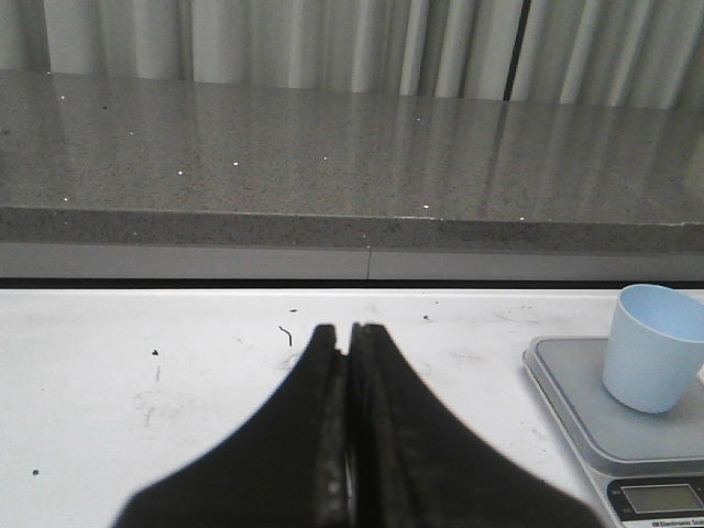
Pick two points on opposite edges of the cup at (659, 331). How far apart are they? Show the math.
True size: about 10.1 cm
Endpoints: (642, 411), (669, 288)
Apparent size = sqrt((669 - 642)^2 + (411 - 288)^2) = 126 px
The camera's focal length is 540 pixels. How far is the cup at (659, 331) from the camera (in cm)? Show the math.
Depth = focal length * true size / apparent size = 540 * 10.1 / 126 = 43.3 cm
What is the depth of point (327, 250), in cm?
60.7
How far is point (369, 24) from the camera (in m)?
1.065
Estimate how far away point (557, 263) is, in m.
0.653
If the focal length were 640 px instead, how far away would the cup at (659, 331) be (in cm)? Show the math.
Depth = focal length * true size / apparent size = 640 * 10.1 / 126 = 51.3 cm
